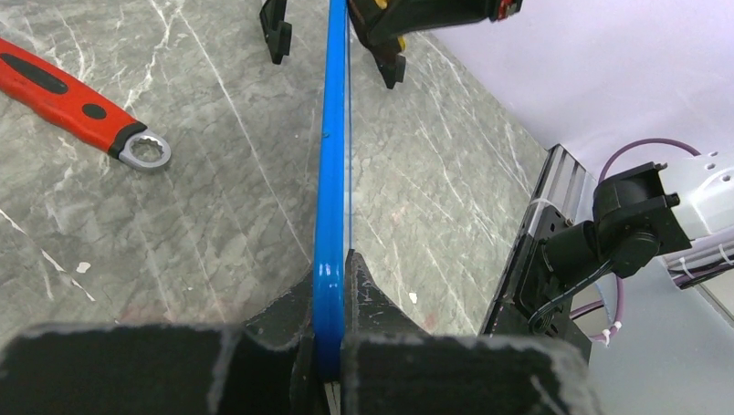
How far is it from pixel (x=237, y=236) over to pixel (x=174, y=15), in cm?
23.1 centimetres.

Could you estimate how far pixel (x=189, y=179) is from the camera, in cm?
29.0 centimetres.

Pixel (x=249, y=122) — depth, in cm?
34.7 centimetres.

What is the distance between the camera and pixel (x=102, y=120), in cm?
26.2 centimetres.

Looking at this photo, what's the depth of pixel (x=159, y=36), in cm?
34.1 centimetres.

